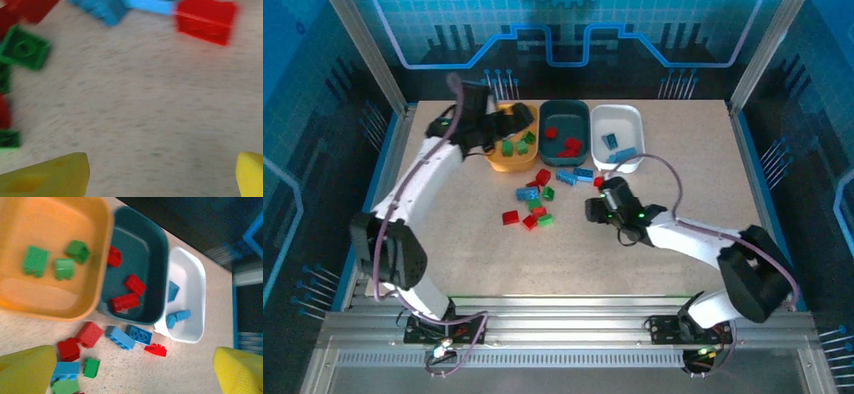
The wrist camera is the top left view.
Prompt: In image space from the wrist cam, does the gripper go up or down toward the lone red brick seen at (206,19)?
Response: up

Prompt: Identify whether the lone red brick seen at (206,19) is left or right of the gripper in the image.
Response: right

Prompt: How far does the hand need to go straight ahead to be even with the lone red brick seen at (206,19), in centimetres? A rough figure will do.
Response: 9 cm

